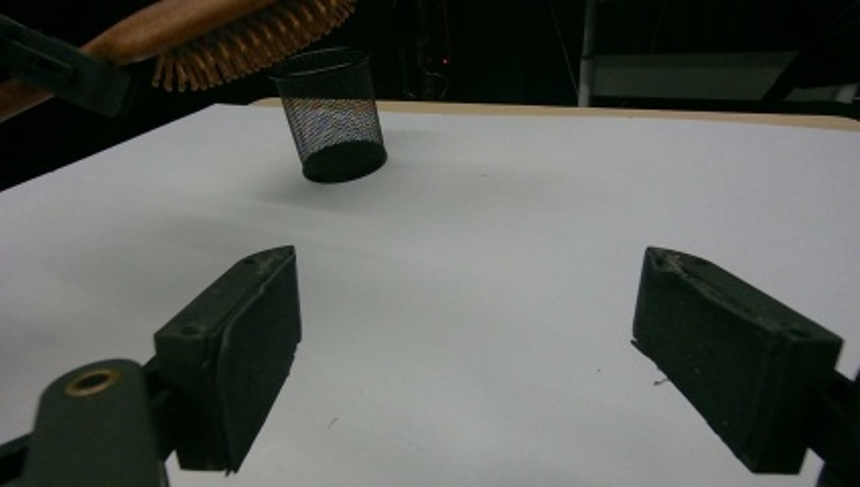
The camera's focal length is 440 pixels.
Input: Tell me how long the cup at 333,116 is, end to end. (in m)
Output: 0.125 metres
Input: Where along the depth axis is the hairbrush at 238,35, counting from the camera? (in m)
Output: 0.210 metres
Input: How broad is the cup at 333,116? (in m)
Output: 0.077 metres
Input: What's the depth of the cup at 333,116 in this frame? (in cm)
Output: 36.7 centimetres
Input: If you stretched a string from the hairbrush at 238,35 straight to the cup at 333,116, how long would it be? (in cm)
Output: 15.7 centimetres
